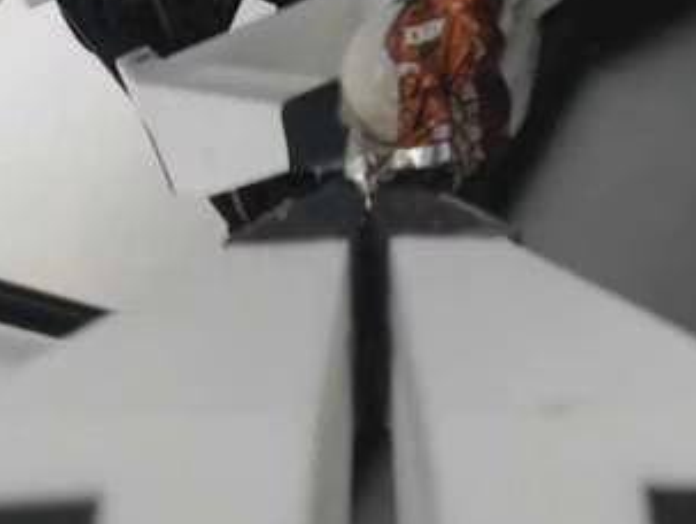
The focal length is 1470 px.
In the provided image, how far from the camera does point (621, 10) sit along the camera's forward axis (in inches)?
23.61

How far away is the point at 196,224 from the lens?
3.120 feet

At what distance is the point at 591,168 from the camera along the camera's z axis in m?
0.590

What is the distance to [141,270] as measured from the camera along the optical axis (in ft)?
3.099

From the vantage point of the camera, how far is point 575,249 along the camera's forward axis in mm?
584

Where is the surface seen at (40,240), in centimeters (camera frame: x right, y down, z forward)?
(-19.3, -1.4, 93.0)

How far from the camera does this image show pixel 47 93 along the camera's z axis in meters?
0.928

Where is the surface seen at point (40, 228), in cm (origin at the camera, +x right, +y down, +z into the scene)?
(-19.3, -2.1, 92.9)

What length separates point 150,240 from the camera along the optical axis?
0.945m

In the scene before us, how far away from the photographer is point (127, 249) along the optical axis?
94.2cm

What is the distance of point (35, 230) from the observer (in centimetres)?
92.9

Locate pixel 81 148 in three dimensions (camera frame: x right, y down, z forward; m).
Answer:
(-0.169, -0.072, 0.932)
